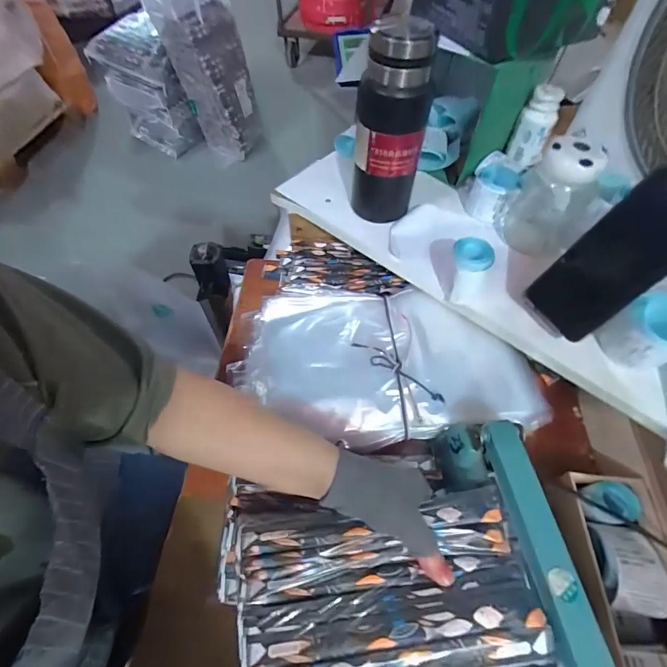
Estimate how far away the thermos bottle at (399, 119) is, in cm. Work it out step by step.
Edge pixels: (409, 15), (374, 223)
Actual size ≈ 25.5 cm
Apparent size = √((409 - 374)² + (223 - 15)²) = 211 px
Focal length ≈ 380 px
Depth = focal length · actual size / apparent size = 380 · 25.5 / 211 = 45.9 cm
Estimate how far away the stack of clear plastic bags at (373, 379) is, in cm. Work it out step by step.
Edge pixels: (232, 383), (534, 373)
Actual size ≈ 39.8 cm
Apparent size = √((534 - 232)² + (383 - 373)²) = 302 px
Depth = focal length · actual size / apparent size = 380 · 39.8 / 302 = 50.1 cm
